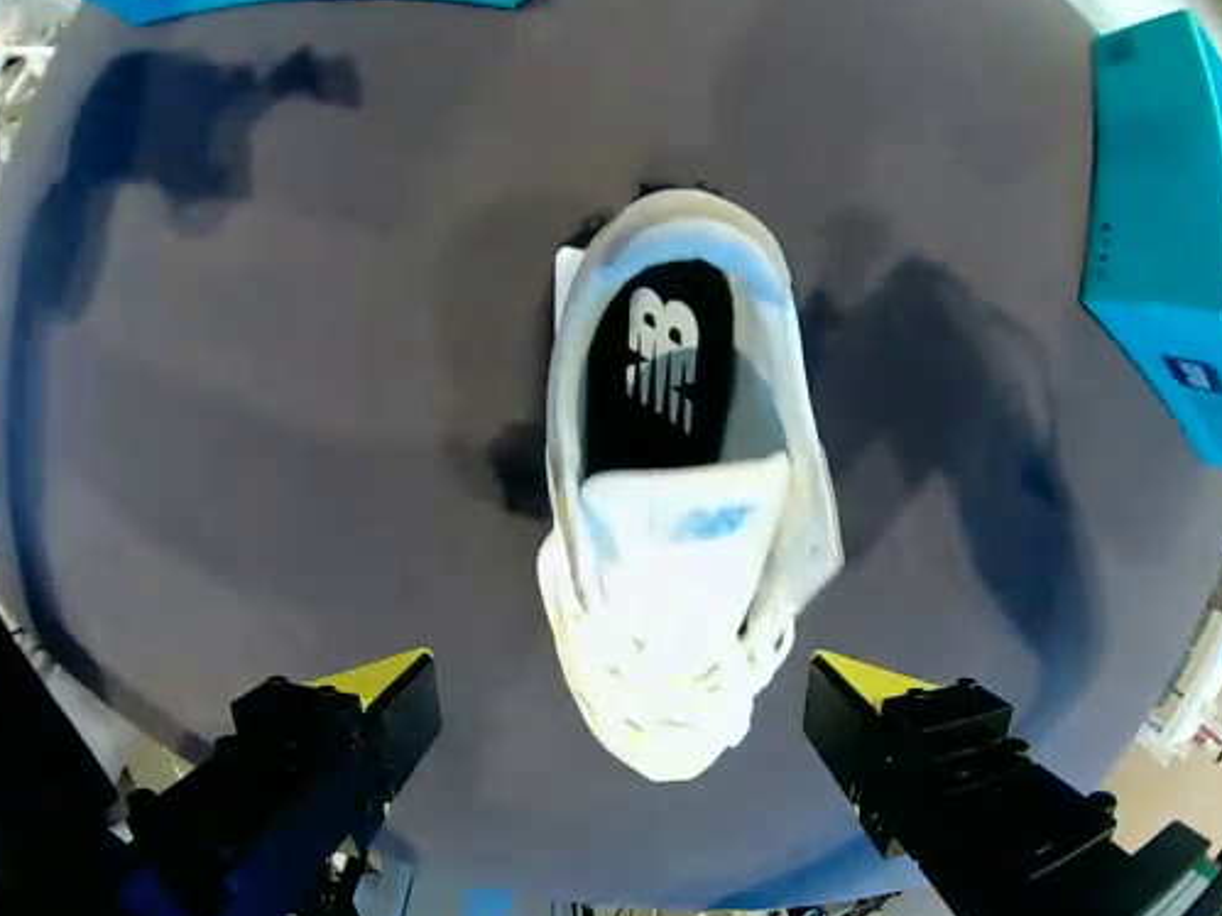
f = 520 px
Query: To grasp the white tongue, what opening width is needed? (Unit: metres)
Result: roughly 0.057 meters
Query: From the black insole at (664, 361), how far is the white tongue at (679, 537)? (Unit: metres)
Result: roughly 0.081 meters
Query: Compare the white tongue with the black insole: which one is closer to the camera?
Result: the white tongue
